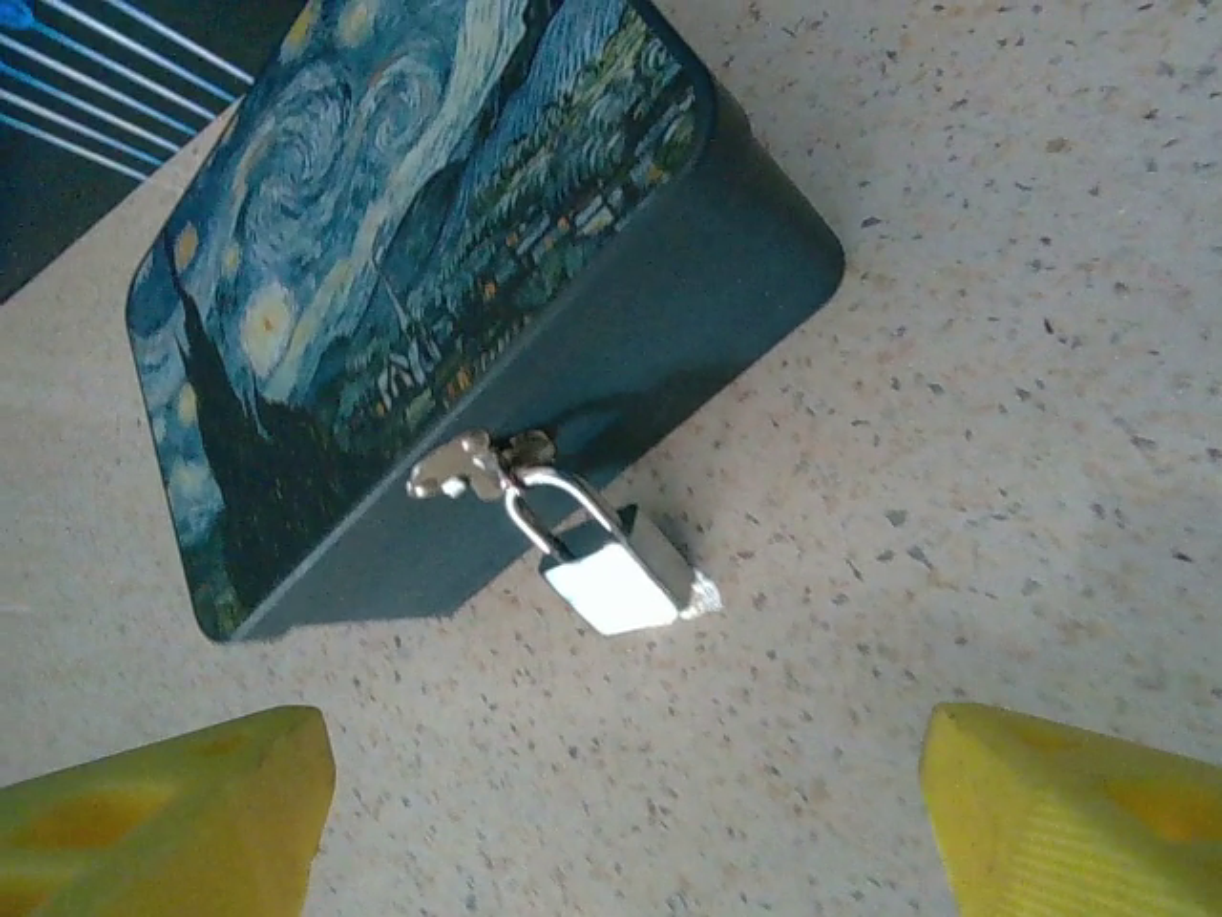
(1) Could you tell me the width of the padlock?
Options: 4.5 centimetres | 3.0 centimetres | 1.9 centimetres | 6.9 centimetres
Solution: 3.0 centimetres
(2) How far off is the starry box from whoever took this picture?
Options: 7.1 centimetres | 14.4 centimetres
Solution: 14.4 centimetres
